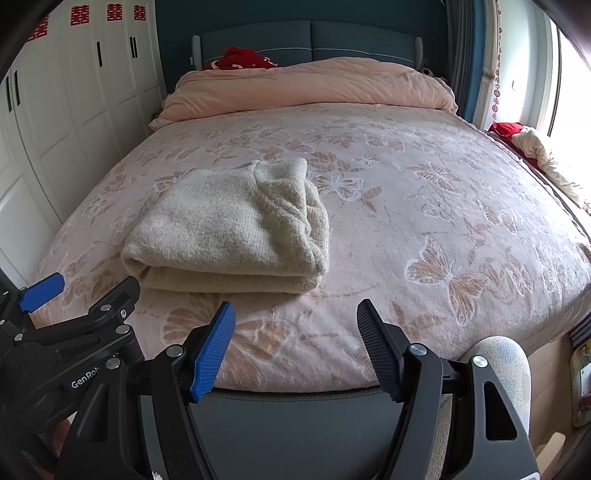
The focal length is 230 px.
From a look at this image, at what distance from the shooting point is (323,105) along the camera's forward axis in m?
1.006

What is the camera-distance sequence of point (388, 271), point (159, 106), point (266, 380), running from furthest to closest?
point (159, 106) → point (388, 271) → point (266, 380)

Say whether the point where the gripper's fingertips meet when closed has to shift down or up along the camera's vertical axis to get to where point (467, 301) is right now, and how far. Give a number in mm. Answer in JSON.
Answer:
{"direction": "down", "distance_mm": 46}

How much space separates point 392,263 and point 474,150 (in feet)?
2.860

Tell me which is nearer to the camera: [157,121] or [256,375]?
[256,375]

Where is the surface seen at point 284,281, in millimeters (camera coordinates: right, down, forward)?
(-14, 40, 281)

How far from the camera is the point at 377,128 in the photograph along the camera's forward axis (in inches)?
30.42

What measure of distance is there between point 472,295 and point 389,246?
17.1 cm

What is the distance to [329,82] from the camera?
0.997m

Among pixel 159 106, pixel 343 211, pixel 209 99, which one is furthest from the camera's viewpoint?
pixel 159 106

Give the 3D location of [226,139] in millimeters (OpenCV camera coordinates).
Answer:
(-252, -404, 749)

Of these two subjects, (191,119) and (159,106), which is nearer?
(191,119)

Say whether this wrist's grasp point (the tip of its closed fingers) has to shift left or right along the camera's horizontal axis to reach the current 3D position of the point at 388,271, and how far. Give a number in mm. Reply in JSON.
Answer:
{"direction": "right", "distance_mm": 142}

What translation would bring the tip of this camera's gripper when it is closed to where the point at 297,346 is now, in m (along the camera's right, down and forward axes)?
(0.002, 0.077, 0.124)

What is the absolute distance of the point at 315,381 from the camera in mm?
229

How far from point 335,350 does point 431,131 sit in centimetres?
104.4

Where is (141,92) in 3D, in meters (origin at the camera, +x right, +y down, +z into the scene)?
(-1.275, -1.307, 1.244)

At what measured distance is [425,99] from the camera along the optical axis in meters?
1.102

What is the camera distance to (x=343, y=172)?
1.785 feet

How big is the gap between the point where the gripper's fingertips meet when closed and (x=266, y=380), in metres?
0.156

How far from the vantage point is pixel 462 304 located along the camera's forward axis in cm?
27.9

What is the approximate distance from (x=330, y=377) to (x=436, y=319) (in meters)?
0.169

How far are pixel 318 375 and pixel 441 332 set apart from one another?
17.6 cm

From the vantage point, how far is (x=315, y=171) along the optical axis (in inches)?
21.75

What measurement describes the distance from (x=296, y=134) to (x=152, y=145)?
666 millimetres

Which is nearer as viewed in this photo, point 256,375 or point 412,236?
point 256,375

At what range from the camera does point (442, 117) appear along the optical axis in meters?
1.008
